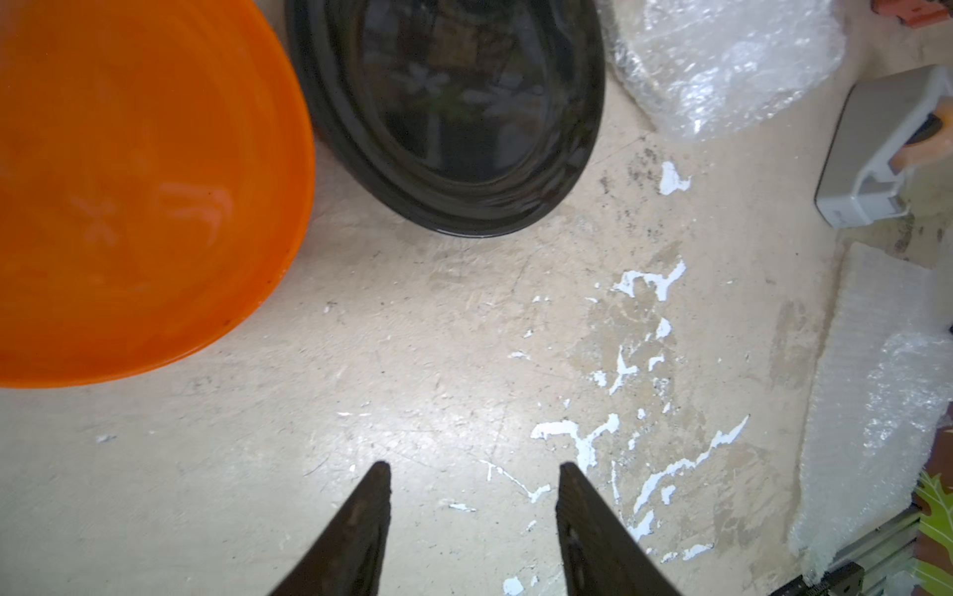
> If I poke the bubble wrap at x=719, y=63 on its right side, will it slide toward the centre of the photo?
yes
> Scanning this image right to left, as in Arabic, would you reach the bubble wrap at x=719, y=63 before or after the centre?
before
